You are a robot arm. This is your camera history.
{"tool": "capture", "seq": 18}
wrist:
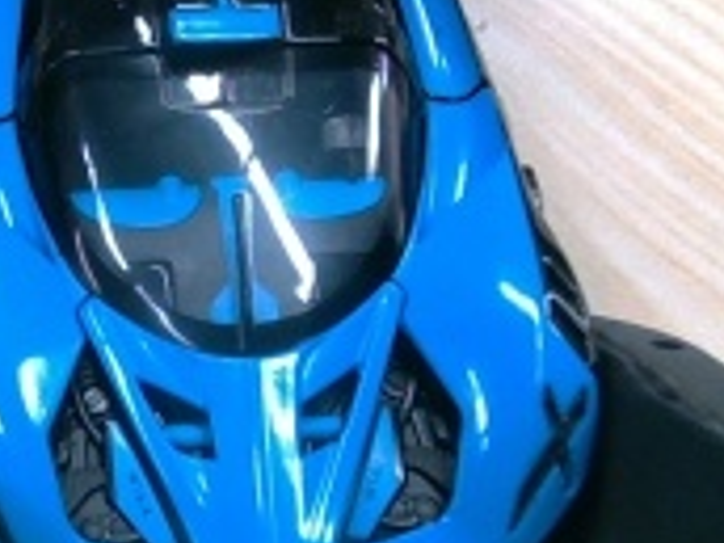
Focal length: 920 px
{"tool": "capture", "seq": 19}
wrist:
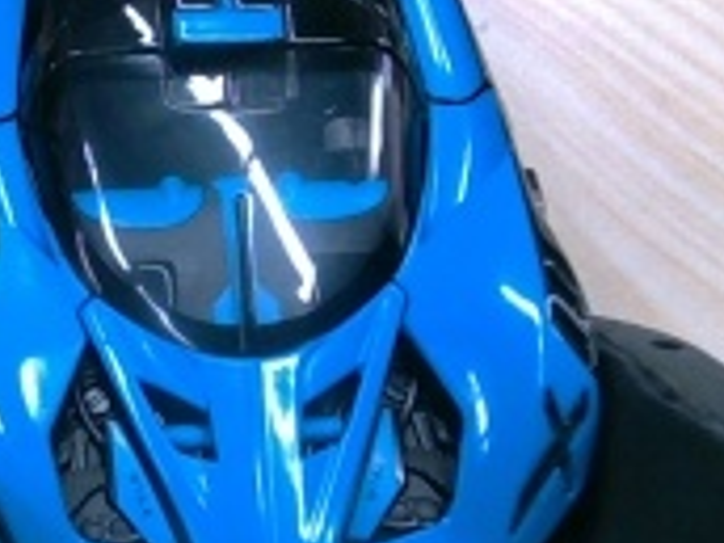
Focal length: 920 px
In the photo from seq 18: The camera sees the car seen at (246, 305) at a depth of 0.080 metres.
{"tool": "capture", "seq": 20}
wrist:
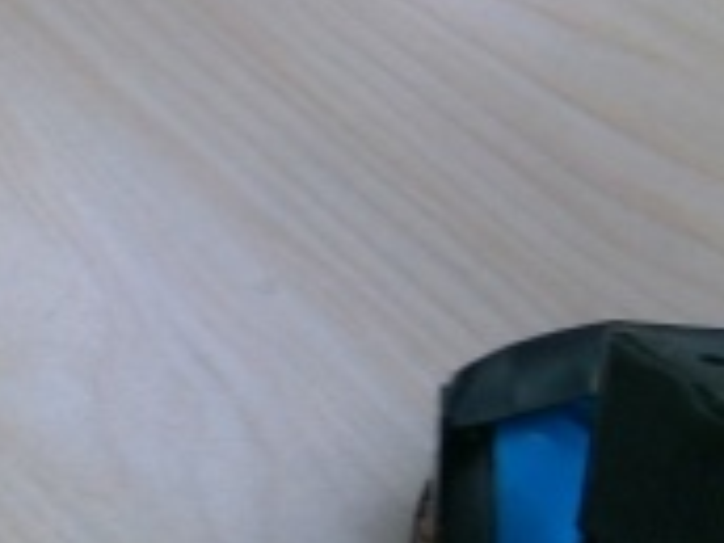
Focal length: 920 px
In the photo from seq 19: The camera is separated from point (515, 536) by 0.078 metres.
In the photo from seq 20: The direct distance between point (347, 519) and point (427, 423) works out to 0.022 metres.
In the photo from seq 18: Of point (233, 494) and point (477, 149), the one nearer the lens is point (233, 494).
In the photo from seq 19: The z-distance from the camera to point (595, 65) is 0.152 metres.
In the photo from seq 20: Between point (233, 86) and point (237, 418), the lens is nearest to point (237, 418).
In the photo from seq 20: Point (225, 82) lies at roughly 0.194 metres from the camera.
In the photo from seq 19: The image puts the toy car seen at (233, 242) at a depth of 0.081 metres.
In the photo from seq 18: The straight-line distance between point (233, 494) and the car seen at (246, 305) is 0.017 metres.
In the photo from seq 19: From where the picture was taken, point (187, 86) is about 0.084 metres away.
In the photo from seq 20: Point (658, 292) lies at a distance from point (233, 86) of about 0.091 metres.
